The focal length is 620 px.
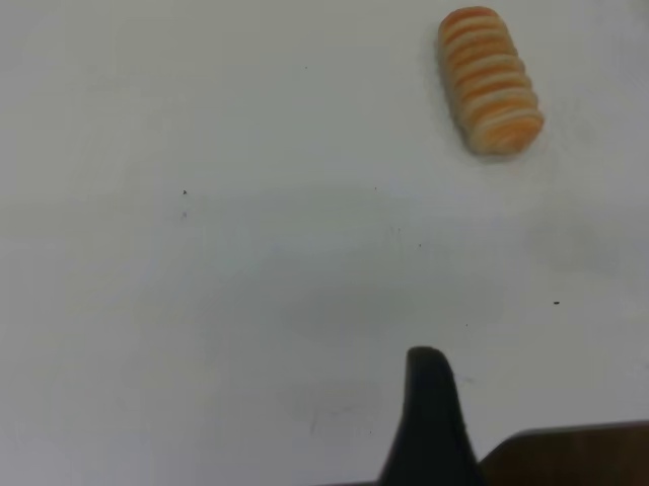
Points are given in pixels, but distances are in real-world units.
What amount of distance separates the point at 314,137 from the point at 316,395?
0.220 meters

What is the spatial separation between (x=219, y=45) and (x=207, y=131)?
98mm

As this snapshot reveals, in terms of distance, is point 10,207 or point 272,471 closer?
point 272,471

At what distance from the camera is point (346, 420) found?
0.417m

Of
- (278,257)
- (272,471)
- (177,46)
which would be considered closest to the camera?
(272,471)

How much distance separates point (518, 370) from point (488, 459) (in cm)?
6.6

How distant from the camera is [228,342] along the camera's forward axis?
0.441 m

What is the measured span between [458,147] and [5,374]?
0.383 metres

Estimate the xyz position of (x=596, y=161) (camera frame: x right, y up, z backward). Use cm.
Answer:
(21.9, 7.4, -51.8)

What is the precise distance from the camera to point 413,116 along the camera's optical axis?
1.762 feet

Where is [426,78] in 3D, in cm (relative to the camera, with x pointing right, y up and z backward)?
(8.5, 15.4, -55.6)

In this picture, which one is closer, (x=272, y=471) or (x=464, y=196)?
(x=272, y=471)

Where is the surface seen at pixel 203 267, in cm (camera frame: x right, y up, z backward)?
(-9.6, -1.3, -46.8)

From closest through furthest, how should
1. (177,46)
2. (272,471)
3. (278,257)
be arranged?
(272,471), (278,257), (177,46)

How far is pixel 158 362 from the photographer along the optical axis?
1.422 feet

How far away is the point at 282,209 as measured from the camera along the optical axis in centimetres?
49.3

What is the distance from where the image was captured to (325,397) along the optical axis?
1.390 feet

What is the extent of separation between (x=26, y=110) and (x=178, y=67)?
133 millimetres

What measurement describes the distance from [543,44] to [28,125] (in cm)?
45.9

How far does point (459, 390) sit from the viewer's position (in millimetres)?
427

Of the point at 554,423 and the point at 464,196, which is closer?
the point at 554,423

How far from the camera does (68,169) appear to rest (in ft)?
1.660

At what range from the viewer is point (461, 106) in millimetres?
513
